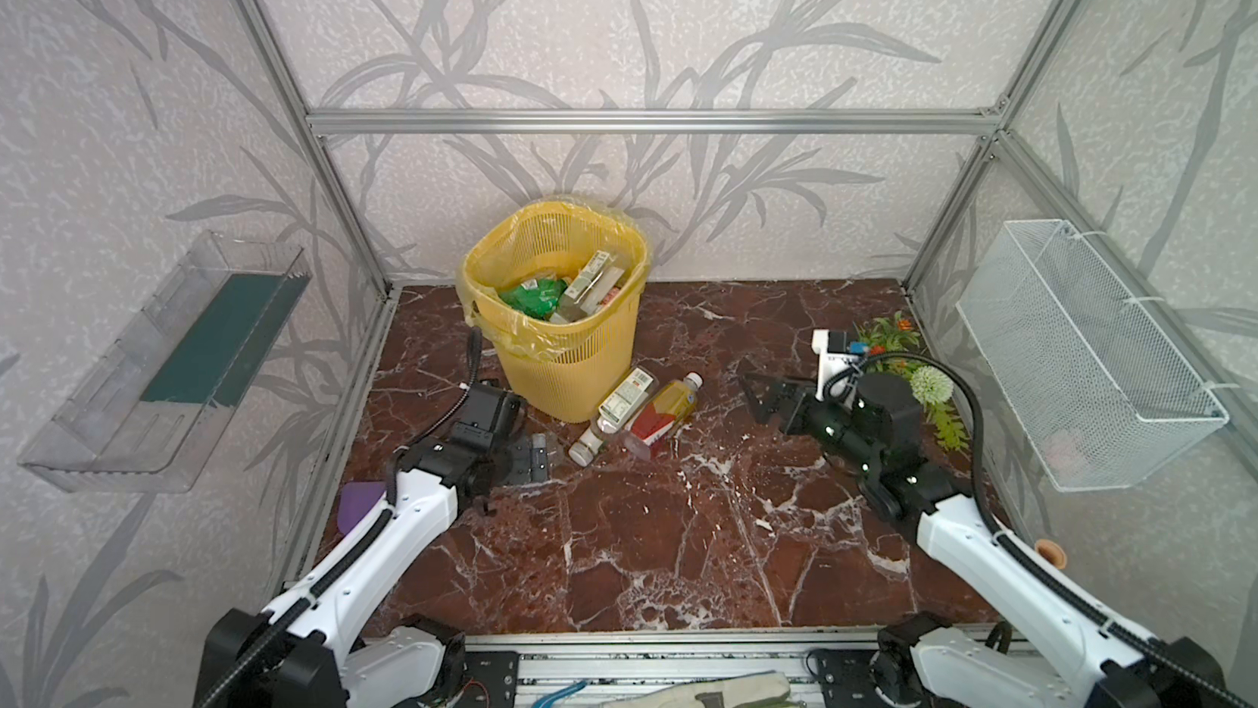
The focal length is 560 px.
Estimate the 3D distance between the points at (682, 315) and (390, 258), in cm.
64.4
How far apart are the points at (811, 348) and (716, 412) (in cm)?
33.9
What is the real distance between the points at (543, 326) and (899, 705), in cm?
67.8
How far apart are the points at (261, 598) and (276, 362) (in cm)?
36.6
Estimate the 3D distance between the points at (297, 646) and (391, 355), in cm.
76.6
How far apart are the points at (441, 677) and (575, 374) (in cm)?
42.5
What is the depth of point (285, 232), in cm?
93.9
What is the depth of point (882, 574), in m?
0.844
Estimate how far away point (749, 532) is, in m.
0.885
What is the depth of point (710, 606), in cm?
81.7
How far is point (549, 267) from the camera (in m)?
1.012
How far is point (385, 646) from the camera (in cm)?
59.2
